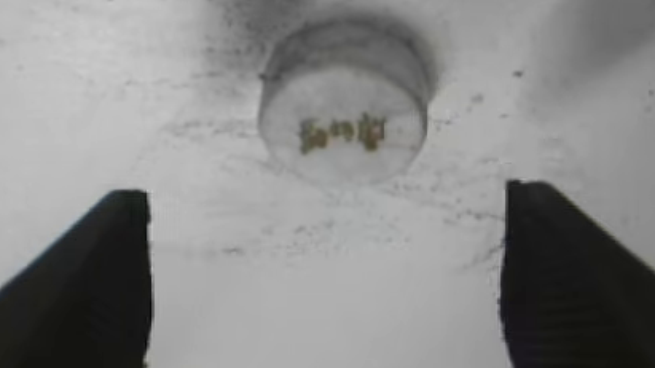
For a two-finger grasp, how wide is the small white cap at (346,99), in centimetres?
About 2.8 centimetres across.
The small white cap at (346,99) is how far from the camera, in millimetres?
That's 127 millimetres.
